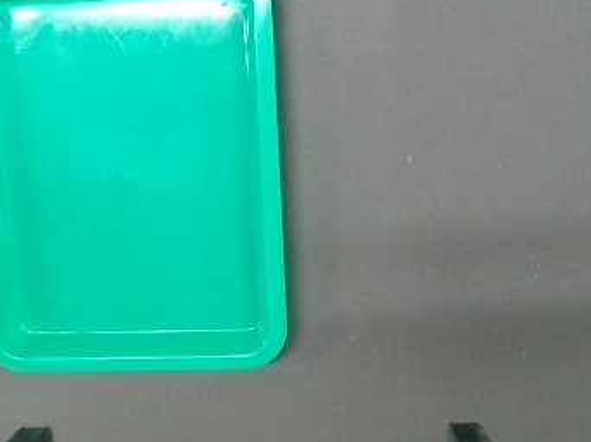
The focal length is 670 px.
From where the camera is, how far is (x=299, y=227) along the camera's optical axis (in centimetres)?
56.1

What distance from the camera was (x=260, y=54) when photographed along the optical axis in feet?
1.648

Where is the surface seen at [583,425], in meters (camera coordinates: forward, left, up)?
(0.586, -0.253, -0.180)

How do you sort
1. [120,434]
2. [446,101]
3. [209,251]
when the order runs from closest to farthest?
[446,101], [209,251], [120,434]

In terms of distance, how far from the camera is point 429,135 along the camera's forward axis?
0.539m

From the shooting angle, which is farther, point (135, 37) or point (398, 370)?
point (398, 370)

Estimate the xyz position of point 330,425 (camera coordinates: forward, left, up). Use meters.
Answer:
(0.600, -0.032, -0.183)

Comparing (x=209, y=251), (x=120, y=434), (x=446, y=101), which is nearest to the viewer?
(x=446, y=101)

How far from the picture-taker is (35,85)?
1.790 feet

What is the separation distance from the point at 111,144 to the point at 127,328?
162 millimetres

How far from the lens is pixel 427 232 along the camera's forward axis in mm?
556

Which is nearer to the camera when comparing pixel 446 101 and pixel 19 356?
pixel 446 101

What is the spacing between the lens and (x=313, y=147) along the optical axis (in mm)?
546

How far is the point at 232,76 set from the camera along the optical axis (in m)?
0.535

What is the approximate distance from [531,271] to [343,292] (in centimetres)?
15.8

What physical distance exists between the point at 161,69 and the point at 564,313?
1.282 feet

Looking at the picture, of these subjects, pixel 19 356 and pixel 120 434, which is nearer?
pixel 19 356

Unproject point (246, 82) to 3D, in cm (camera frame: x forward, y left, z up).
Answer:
(53.6, 4.0, 11.1)

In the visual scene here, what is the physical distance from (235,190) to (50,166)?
15.7 cm

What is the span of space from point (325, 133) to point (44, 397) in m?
0.351

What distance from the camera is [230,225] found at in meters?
0.562

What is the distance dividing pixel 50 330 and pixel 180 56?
26.7 centimetres

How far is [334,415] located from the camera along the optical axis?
1.961 ft
